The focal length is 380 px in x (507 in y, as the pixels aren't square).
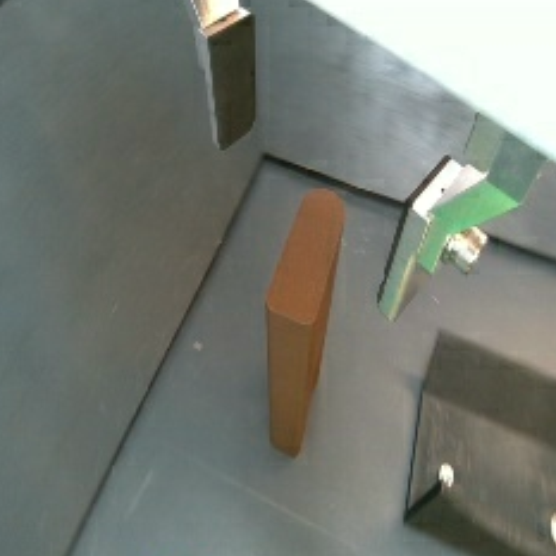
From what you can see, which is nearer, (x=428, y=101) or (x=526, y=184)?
(x=526, y=184)

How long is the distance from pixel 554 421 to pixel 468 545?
4.07 inches

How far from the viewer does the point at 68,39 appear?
0.283 meters

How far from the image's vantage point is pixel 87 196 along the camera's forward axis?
0.922 ft

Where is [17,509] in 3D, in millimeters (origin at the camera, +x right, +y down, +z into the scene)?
(-162, 108, 233)

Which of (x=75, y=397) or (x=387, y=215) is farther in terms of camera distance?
(x=387, y=215)

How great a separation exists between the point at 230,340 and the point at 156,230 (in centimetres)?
9.5

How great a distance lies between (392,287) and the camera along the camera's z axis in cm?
12.0

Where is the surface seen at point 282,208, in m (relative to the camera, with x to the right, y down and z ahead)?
(0.005, -0.055, 0.395)

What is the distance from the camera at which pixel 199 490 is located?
273 mm

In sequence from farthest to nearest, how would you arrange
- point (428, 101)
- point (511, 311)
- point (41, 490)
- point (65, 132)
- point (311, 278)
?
1. point (428, 101)
2. point (511, 311)
3. point (65, 132)
4. point (41, 490)
5. point (311, 278)

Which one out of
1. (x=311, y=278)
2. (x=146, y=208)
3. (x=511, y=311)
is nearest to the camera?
(x=311, y=278)

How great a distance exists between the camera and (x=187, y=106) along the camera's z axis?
1.156 ft

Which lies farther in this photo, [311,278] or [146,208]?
[146,208]

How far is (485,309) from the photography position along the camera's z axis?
0.340 m

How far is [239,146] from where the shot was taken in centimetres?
39.5

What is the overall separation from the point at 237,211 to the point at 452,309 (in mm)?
222

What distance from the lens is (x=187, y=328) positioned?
1.089ft

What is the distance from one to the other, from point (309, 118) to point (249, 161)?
73 millimetres

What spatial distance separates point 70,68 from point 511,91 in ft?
1.012

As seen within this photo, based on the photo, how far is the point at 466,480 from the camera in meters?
0.268

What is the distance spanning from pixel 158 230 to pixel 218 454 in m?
0.147

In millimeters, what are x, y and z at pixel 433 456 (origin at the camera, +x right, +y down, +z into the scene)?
(116, 100, 276)
